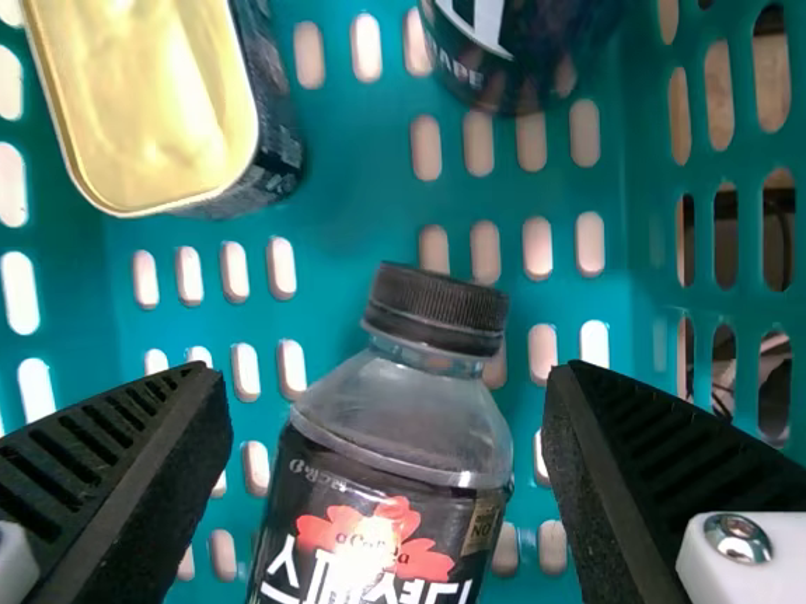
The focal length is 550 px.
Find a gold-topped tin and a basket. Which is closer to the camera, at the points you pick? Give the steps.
Gold-topped tin: pixel (146, 83), depth ~ 14.4 cm
Basket: pixel (567, 216), depth ~ 18.8 cm
Compare the depths: 14.4 < 18.8
Closer: gold-topped tin
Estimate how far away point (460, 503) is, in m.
0.133
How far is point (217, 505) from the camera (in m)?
0.213
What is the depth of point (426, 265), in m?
0.195
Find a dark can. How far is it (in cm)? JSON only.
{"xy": [510, 56], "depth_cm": 12.8}
